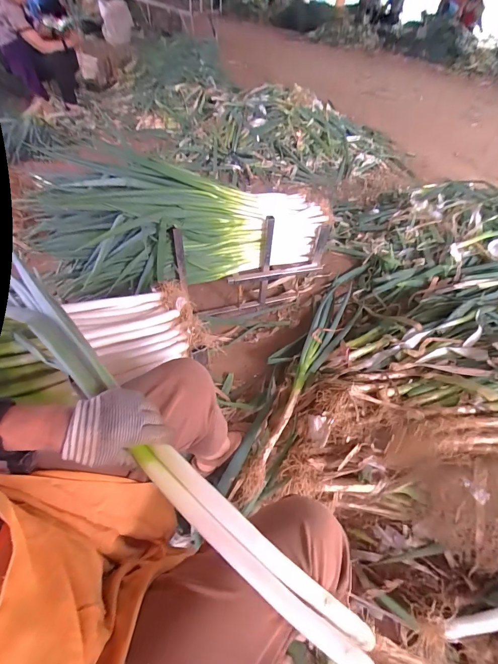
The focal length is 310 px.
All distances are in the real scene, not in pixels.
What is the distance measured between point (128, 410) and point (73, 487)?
0.12 meters

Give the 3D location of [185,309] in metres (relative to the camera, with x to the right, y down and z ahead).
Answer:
(-0.158, -0.055, 0.774)

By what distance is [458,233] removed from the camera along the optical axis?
4.378ft

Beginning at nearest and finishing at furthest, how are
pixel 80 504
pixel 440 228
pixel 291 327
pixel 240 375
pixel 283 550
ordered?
1. pixel 283 550
2. pixel 80 504
3. pixel 240 375
4. pixel 291 327
5. pixel 440 228

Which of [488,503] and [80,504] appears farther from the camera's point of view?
[488,503]

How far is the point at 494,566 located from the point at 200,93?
8.024 feet

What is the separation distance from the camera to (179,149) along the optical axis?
6.357 ft

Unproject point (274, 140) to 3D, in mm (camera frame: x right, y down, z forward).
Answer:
(163, -1206, 1962)

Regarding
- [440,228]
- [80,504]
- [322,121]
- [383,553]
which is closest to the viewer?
[80,504]

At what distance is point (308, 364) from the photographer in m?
1.01

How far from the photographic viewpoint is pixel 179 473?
38.6 centimetres

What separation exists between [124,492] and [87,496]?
0.156 ft

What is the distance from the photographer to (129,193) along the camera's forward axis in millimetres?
819

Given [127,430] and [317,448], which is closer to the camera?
[127,430]

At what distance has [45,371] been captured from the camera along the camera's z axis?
0.59 meters

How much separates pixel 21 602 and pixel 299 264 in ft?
3.77

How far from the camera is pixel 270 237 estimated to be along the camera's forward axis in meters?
1.06

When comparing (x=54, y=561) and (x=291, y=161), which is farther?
(x=291, y=161)

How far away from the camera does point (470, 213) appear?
1.35m

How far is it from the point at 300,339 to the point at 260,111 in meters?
1.55

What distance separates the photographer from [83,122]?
6.212 feet

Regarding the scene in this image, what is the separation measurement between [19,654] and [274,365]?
3.098 ft

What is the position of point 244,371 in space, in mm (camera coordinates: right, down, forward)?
(-17, 141, 1103)
